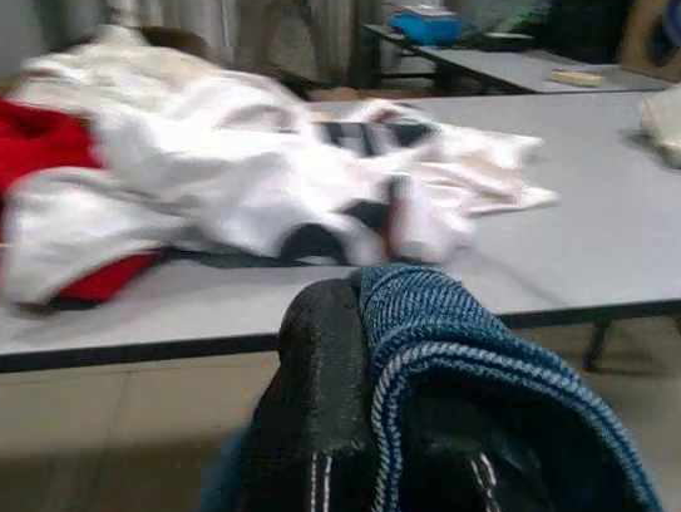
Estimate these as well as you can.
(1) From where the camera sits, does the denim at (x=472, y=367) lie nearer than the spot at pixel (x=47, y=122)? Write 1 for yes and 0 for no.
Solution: 1
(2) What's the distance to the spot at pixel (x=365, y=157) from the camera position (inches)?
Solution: Around 19.9 in.
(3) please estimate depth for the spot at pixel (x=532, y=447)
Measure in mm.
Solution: The camera is 61 mm from the spot at pixel (x=532, y=447).
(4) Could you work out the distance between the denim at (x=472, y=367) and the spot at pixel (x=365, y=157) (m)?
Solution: That's roughly 0.459 m.
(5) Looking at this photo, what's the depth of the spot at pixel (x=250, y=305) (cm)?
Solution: Maybe 34.1 cm.
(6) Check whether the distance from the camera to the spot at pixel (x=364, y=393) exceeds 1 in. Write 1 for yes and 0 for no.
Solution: 1
